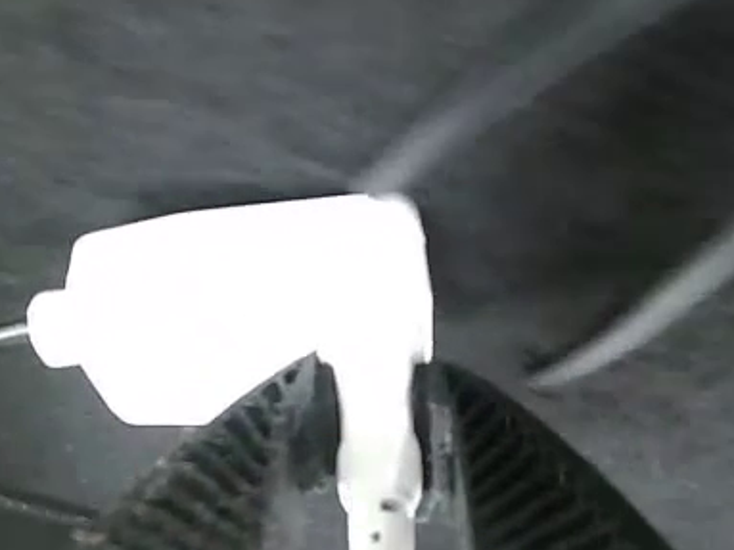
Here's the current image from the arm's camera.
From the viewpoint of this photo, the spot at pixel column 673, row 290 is twelve centimetres away.
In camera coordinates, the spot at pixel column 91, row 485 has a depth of twenty-three centimetres.
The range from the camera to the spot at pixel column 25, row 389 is eighteen centimetres.
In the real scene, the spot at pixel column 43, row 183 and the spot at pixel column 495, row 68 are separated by six centimetres, point to point.
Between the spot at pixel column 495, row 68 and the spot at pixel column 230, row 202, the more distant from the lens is the spot at pixel column 230, row 202.
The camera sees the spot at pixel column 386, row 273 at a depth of twelve centimetres.
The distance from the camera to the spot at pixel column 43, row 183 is twelve centimetres.
